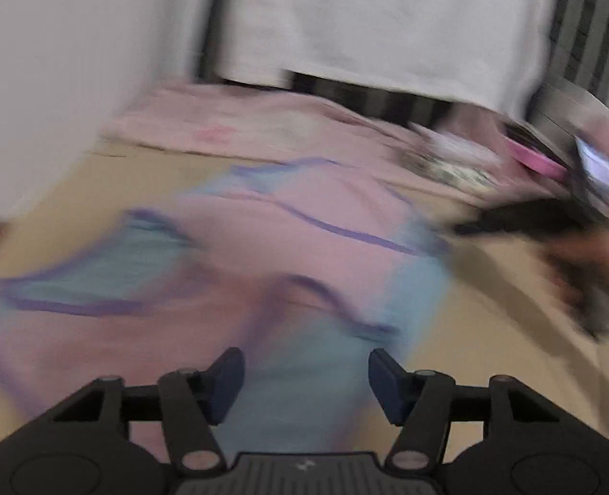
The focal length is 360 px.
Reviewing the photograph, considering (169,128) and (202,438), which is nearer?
(202,438)

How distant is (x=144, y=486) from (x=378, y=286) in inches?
11.29

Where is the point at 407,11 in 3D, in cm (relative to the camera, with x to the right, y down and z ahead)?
(23.5, -55.3, 67.0)

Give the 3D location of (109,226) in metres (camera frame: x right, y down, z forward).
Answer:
(-0.190, -0.023, 0.311)

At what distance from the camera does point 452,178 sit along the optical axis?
620 mm

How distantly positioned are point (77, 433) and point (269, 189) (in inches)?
16.40

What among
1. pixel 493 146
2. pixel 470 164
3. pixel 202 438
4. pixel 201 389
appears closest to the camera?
pixel 202 438

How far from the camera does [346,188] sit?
525mm

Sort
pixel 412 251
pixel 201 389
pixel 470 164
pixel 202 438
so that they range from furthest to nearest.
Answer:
pixel 470 164 → pixel 412 251 → pixel 201 389 → pixel 202 438

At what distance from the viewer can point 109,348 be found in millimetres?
197

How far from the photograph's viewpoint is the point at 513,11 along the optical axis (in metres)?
0.65

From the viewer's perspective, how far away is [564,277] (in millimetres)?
257

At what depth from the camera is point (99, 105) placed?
45.6 cm

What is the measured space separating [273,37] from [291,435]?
0.74 m

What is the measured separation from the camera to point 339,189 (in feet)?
1.68

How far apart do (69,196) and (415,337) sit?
1.284 ft

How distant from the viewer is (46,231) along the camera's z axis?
281 millimetres

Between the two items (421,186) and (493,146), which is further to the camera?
(493,146)

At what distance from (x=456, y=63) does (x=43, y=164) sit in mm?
843

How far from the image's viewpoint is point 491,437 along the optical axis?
61 millimetres

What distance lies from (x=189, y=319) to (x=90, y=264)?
10.7cm

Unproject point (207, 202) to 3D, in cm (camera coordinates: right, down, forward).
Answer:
(-11.0, -5.1, 39.2)

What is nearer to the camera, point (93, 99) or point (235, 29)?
point (93, 99)
